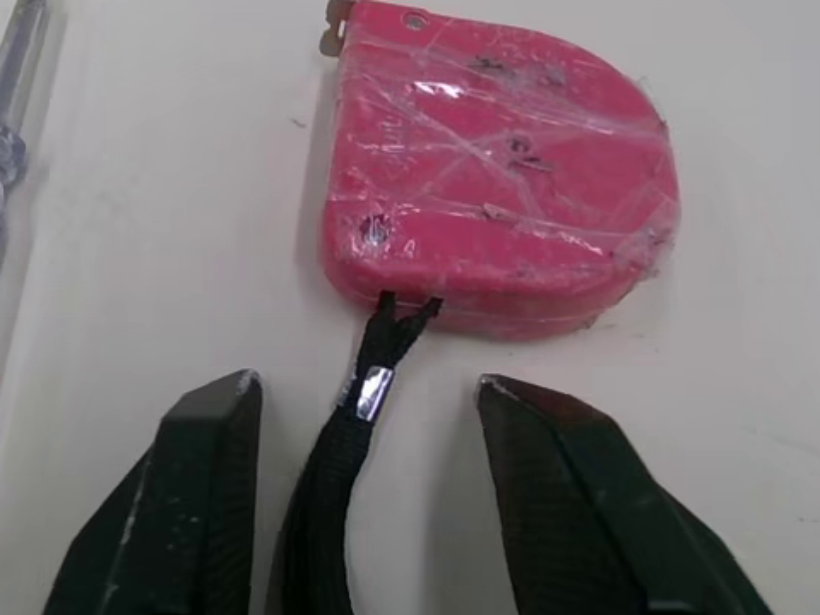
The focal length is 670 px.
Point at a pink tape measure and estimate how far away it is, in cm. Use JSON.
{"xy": [500, 184], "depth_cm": 10.8}
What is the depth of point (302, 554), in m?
0.090
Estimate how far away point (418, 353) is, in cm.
11.1
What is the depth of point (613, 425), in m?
0.084
